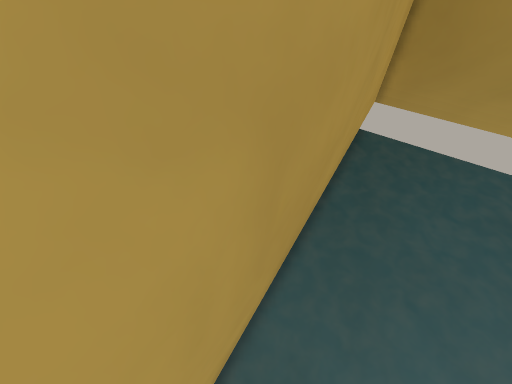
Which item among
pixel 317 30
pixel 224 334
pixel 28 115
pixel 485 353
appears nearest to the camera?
pixel 28 115

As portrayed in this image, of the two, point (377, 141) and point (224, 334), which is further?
point (377, 141)

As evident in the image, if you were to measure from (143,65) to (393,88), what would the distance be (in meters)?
1.101

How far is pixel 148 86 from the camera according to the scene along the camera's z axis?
9.7 centimetres

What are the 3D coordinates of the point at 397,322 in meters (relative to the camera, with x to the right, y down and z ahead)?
(0.323, 0.298, 0.537)

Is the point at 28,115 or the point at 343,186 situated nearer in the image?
the point at 28,115

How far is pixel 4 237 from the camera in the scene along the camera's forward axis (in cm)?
7.6

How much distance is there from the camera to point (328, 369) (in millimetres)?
496

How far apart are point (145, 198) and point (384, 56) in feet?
2.682

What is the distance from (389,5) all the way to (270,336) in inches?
28.54

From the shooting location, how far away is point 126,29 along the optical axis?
3.20 inches

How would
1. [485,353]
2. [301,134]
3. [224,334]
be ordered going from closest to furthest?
[301,134] < [224,334] < [485,353]

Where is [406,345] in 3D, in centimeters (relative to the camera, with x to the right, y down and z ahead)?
(32.7, 33.3, 51.1)

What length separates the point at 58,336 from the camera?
0.358 ft

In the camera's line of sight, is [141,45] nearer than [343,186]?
Yes

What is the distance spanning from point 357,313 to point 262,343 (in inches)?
9.12

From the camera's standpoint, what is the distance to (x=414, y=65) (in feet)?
2.795

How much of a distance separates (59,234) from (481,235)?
35.12 inches

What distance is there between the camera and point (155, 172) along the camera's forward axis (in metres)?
0.119

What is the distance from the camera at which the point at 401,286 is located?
58.1 centimetres

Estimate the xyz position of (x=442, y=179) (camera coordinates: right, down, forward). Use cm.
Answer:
(60.2, -4.0, 76.1)

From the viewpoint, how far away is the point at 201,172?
15.2cm
